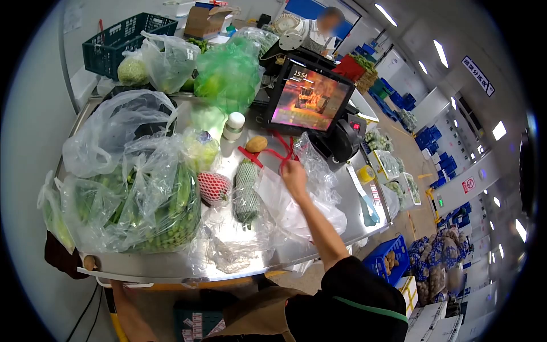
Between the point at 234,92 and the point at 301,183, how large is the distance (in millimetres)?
467

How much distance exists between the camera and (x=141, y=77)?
573 mm

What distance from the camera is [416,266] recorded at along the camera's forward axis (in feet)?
4.938

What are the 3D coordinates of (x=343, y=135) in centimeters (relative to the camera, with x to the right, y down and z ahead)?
(43.2, -21.3, 90.3)

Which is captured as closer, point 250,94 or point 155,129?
point 155,129

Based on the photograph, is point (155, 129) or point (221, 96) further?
point (221, 96)

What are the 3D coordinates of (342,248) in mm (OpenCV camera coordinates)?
(191, 188, 380)

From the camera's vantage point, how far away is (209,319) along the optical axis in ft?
3.089

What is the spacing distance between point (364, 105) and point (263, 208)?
1.738 meters

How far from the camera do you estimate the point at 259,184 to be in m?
0.586

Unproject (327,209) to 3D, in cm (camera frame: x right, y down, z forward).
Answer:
(24.9, 14.7, 67.2)

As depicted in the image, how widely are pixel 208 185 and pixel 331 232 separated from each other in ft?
1.211

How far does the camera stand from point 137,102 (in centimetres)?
49.5

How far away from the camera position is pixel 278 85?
63.2 cm

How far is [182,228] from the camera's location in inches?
15.31

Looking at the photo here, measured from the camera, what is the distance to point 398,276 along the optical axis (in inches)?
53.25

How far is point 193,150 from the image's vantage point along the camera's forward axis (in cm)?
50.4

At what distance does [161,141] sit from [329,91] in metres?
0.716

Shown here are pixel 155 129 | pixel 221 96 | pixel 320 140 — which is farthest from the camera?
pixel 320 140

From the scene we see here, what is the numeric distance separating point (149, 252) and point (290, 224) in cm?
48.2

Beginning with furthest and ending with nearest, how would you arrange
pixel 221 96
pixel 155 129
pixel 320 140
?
pixel 320 140
pixel 221 96
pixel 155 129

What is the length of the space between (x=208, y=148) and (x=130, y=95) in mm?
325
